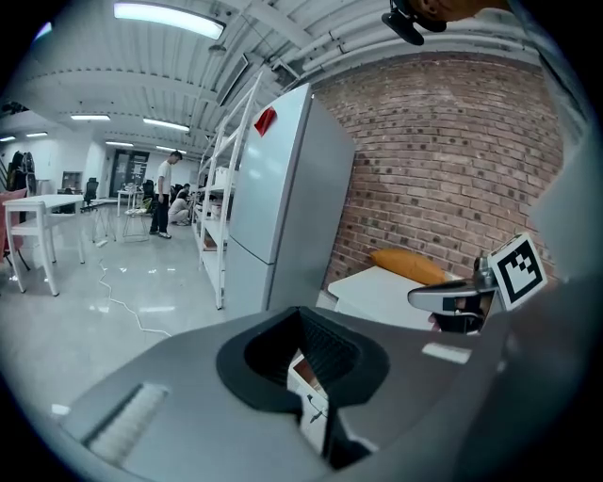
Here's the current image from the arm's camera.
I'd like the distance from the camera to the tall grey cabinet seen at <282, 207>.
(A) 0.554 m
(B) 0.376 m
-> (A)
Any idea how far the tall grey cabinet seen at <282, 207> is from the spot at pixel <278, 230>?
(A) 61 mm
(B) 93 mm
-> (B)
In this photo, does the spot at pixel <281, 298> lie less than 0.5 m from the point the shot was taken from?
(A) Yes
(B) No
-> (B)
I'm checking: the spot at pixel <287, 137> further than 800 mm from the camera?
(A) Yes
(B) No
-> (B)
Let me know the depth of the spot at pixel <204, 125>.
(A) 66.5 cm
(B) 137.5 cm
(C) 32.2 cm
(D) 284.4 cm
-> (D)
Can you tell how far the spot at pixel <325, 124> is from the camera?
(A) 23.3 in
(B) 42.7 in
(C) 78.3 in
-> (A)
